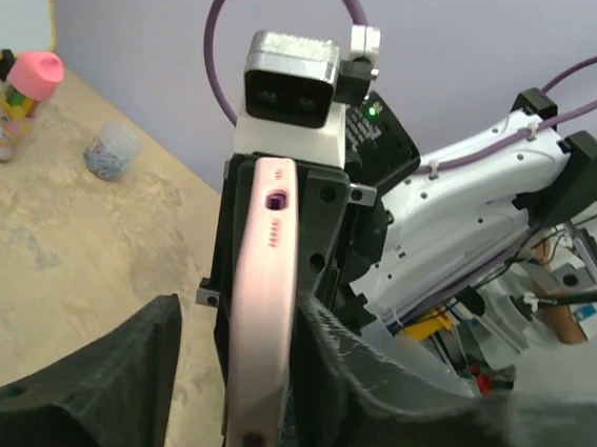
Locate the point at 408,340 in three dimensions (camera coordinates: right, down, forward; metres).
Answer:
(0.217, 0.235, 0.929)

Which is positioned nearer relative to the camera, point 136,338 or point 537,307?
point 136,338

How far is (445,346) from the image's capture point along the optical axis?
41.26 inches

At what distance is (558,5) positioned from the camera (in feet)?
2.109

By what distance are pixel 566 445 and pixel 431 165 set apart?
1.266 ft

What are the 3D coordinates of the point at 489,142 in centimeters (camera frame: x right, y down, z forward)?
(16.8, -7.2, 41.7)

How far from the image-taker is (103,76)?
2.350ft

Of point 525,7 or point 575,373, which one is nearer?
point 525,7

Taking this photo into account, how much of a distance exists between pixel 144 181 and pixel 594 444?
65.5cm

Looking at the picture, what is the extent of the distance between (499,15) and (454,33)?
2.41 inches

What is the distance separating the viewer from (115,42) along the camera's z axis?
690 millimetres

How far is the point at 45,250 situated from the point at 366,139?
1.107 ft

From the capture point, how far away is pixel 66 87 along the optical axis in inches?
25.39

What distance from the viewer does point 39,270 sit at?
413 mm

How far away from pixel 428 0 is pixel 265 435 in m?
0.672

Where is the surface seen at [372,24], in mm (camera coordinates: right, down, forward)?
(105, -287, 663)

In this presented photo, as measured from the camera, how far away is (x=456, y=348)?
1072 millimetres

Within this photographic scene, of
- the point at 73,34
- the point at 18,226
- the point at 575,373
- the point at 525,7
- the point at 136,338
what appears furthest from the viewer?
the point at 575,373

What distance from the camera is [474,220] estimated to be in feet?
1.556

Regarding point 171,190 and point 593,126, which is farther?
point 593,126

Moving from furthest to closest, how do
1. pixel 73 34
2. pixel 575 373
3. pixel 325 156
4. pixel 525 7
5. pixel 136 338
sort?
pixel 575 373 → pixel 73 34 → pixel 525 7 → pixel 325 156 → pixel 136 338

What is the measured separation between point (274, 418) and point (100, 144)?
528 millimetres

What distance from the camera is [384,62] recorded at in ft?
2.256
